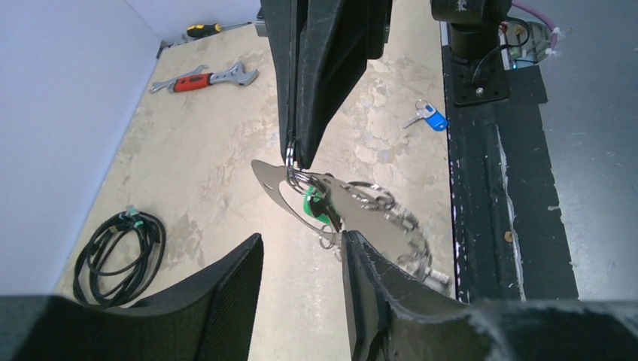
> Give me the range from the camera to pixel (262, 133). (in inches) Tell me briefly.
Looks like 23.0 inches.
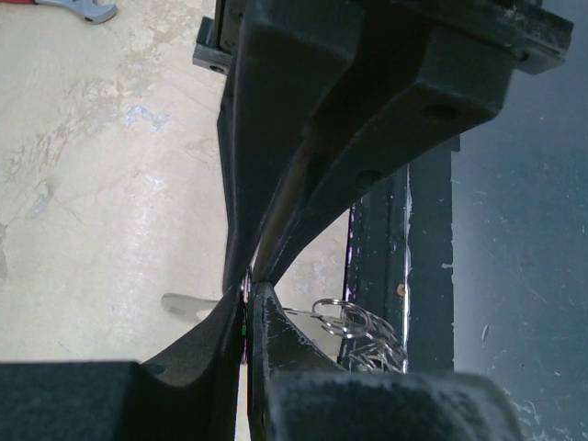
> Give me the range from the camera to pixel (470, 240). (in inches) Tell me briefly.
Looks like 17.4 inches.
